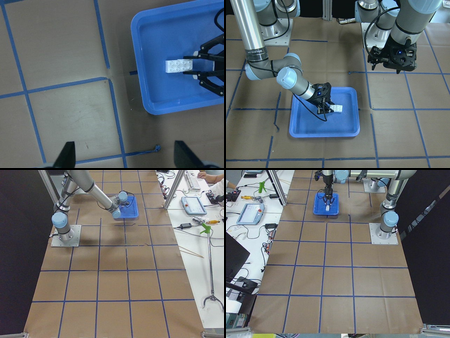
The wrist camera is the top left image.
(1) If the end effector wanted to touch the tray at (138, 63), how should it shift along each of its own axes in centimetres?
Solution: 5 centimetres to the right, 8 centimetres up and 26 centimetres forward to get there.
